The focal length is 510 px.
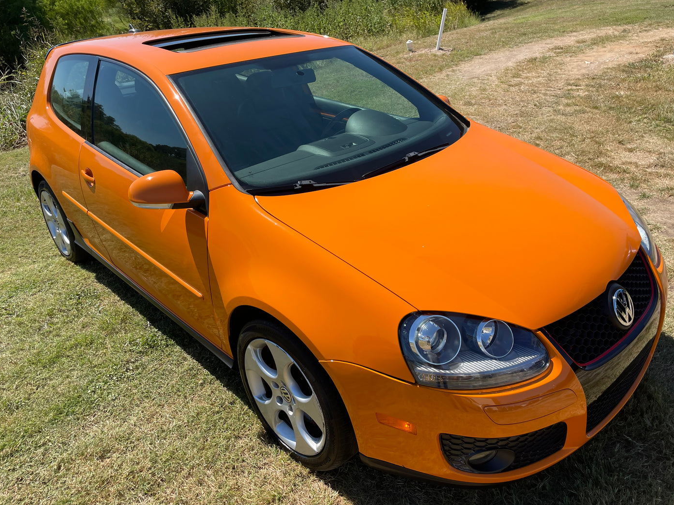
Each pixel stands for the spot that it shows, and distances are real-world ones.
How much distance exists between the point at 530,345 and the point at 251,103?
176 cm

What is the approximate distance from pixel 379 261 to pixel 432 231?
301mm

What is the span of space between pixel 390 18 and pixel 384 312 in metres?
17.2

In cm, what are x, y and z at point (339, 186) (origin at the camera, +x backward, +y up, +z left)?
(-229, 30, -1)

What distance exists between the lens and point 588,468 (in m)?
2.19

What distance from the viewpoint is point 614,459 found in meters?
2.22

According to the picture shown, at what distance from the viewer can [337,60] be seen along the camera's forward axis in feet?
10.4

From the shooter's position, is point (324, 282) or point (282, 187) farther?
point (282, 187)

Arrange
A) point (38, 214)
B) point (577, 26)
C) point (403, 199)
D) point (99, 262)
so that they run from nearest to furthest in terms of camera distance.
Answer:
1. point (403, 199)
2. point (99, 262)
3. point (38, 214)
4. point (577, 26)

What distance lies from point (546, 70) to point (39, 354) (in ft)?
30.4

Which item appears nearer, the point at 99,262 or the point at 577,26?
the point at 99,262

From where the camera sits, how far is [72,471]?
2.47 meters

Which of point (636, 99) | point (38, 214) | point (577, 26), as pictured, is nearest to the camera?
point (38, 214)

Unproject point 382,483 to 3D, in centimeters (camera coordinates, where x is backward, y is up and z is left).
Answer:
(-225, -102, -20)

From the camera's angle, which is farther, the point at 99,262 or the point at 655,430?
the point at 99,262

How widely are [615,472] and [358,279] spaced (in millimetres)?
1426

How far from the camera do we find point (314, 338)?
6.15 ft

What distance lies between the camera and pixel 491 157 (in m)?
2.65

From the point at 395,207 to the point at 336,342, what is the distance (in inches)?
26.0

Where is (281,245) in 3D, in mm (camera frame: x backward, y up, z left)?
(-2016, 27, 219)

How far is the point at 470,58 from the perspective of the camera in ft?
36.0

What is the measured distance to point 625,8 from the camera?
15.6 m

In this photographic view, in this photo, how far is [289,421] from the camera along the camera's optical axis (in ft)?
7.86
